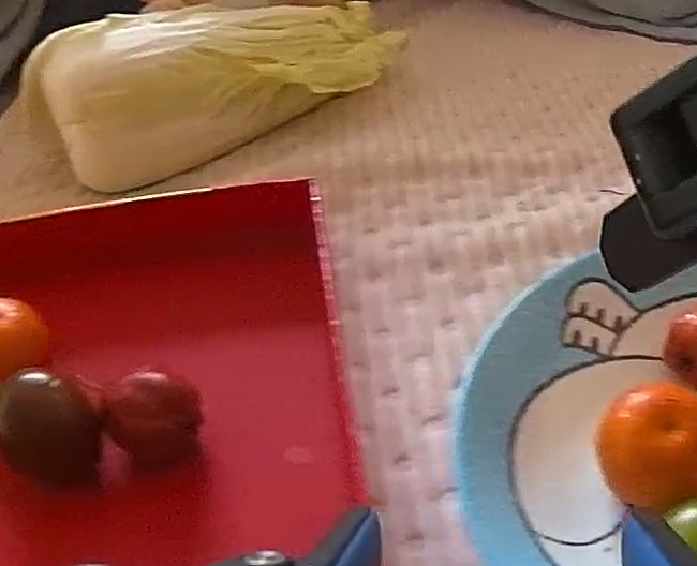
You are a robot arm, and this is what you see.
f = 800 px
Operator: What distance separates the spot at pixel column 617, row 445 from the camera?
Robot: approximately 21.5 centimetres
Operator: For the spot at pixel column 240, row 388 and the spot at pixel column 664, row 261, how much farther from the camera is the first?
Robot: approximately 12.6 centimetres
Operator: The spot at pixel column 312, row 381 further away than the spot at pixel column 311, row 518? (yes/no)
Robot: yes
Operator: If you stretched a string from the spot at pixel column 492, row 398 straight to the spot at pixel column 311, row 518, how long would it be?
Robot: approximately 6.8 centimetres
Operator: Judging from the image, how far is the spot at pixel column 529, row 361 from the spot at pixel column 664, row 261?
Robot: approximately 10.9 centimetres
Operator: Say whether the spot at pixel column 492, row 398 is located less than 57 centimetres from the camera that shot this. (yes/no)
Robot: yes
